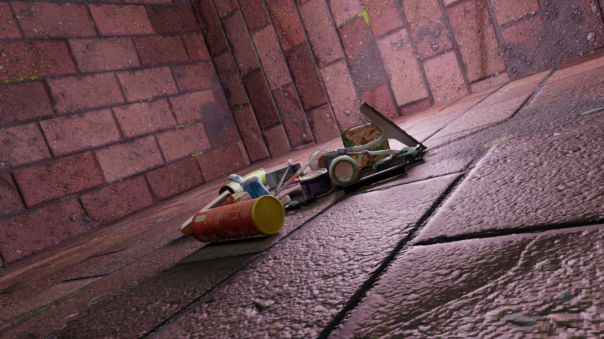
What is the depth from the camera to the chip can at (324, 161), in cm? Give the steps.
Edges: (310, 169), (334, 150)
Real size parallel to the image plane ≈ 9.0 cm
Size in the image = sqrt((334 - 310)^2 + (169 - 150)^2) = 31 px
Focal length ≈ 430 px
Depth = focal length * real size / size in the image = 430 * 9.0 / 31 = 124.8 cm
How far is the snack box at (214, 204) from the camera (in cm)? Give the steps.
Edges: (182, 233), (231, 194)
Real size parallel to the image plane ≈ 16.5 cm
Size in the image = sqrt((231 - 182)^2 + (233 - 194)^2) = 63 px
Depth = focal length * real size / size in the image = 430 * 16.5 / 63 = 112.6 cm
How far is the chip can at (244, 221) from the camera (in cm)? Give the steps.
Edges: (191, 223), (285, 213)
Real size parallel to the image plane ≈ 18.1 cm
Size in the image = sqrt((285 - 191)^2 + (223 - 213)^2) = 95 px
Depth = focal length * real size / size in the image = 430 * 18.1 / 95 = 81.9 cm
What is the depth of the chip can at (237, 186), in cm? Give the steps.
Edges: (219, 190), (265, 178)
Real size parallel to the image plane ≈ 17.1 cm
Size in the image = sqrt((265 - 219)^2 + (190 - 178)^2) = 48 px
Depth = focal length * real size / size in the image = 430 * 17.1 / 48 = 153.2 cm
